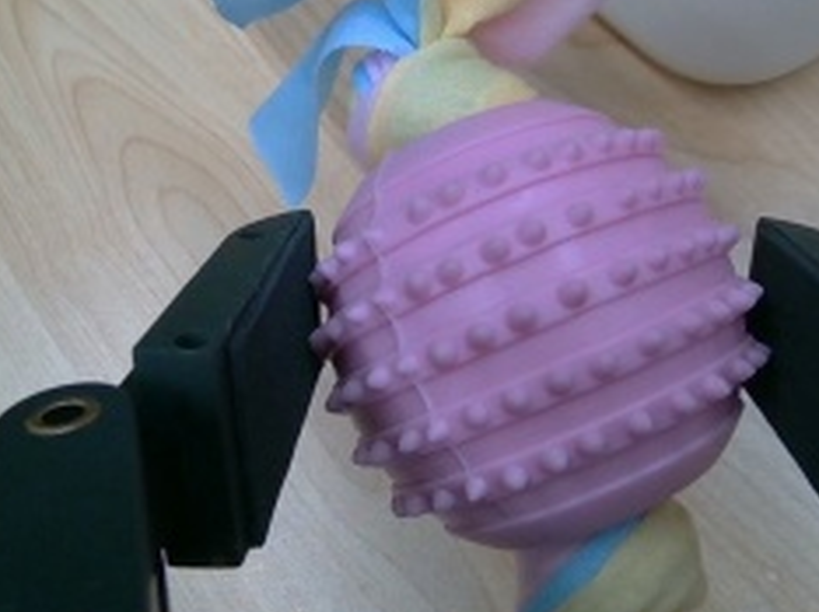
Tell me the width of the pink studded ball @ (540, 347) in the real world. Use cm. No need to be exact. That'd be about 5 cm.
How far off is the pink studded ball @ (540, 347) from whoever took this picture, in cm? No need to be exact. About 8 cm.
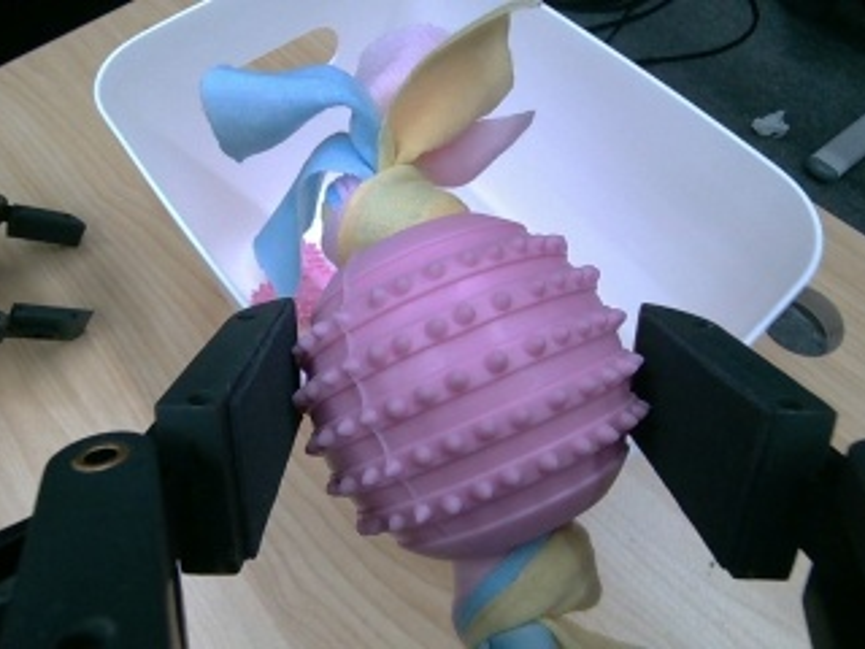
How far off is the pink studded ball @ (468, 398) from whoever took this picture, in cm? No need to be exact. About 8 cm.
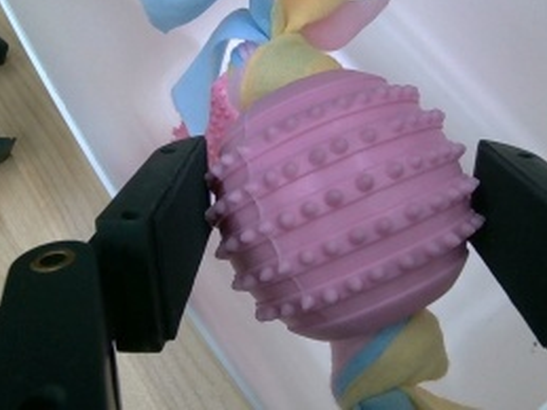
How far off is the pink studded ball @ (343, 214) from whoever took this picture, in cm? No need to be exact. About 8 cm.
